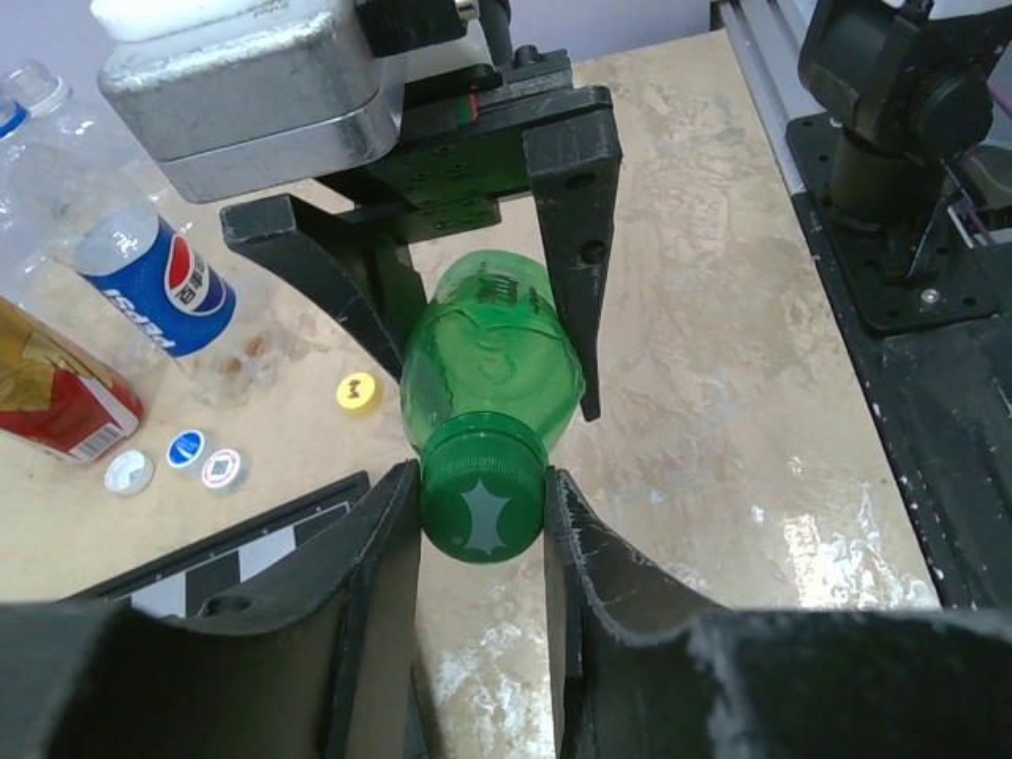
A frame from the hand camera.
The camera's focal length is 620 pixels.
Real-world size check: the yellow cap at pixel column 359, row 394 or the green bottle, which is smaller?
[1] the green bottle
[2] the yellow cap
2
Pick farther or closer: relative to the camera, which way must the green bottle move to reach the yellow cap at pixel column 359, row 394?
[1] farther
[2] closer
1
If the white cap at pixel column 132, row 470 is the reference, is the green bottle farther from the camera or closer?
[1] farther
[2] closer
2
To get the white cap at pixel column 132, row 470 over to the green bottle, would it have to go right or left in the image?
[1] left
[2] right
2
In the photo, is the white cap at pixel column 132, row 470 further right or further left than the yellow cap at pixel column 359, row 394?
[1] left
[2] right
1
